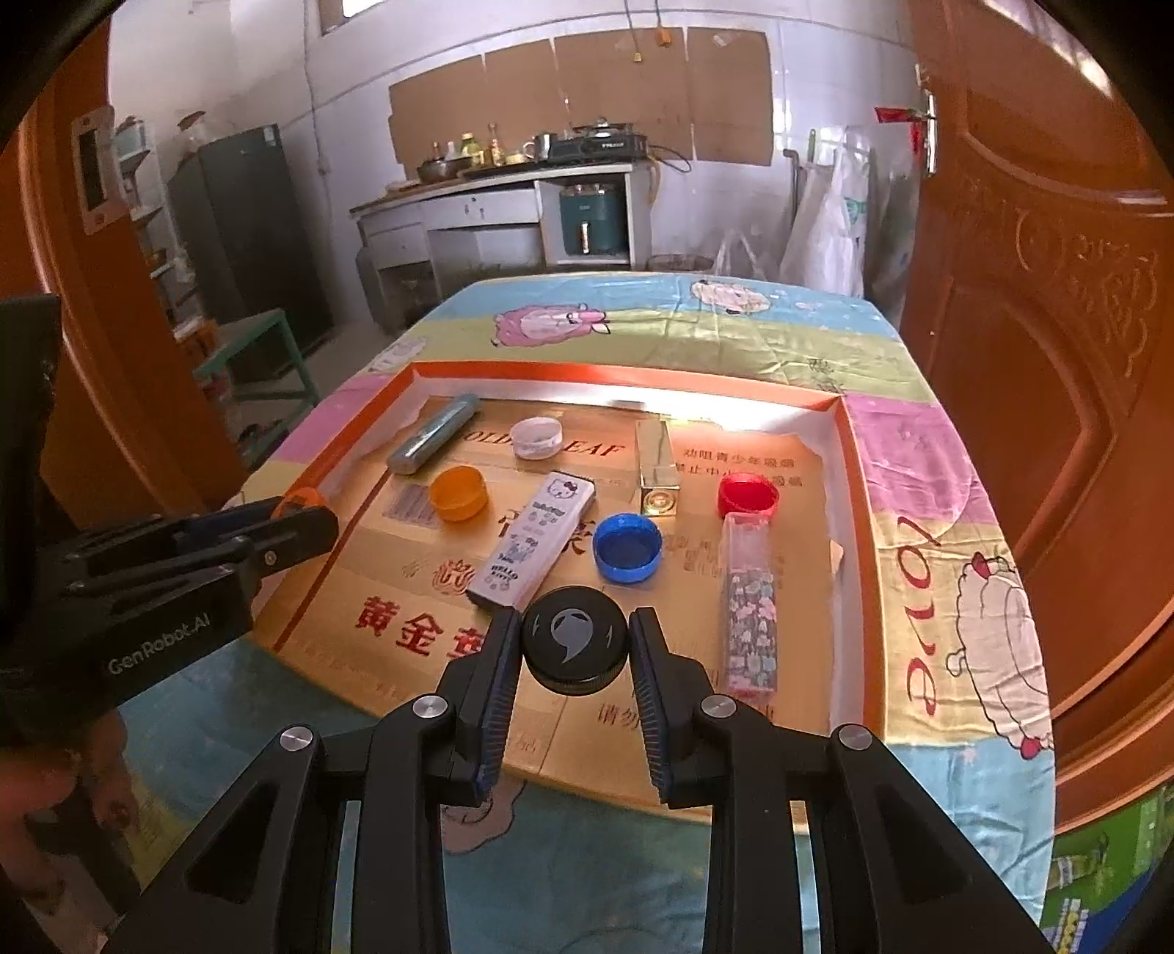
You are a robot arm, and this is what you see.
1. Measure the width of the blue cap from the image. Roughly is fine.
3 centimetres.
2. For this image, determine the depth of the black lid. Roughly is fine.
12 centimetres.
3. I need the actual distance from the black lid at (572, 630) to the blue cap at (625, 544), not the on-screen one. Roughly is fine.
8 centimetres.
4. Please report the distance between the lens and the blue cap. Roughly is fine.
20 centimetres.
